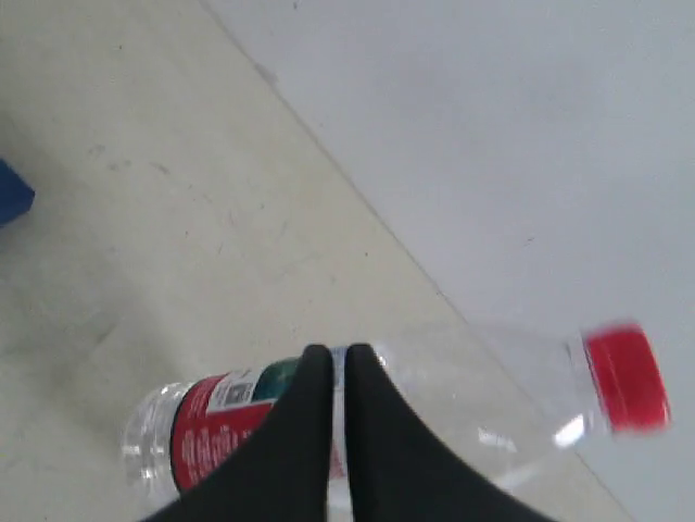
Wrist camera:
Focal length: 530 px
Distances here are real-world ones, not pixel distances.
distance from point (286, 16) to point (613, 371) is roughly 32 cm
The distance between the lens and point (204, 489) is 7 cm.
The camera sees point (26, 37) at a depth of 32 cm.
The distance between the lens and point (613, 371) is 13 cm.
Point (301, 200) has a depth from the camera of 39 cm.
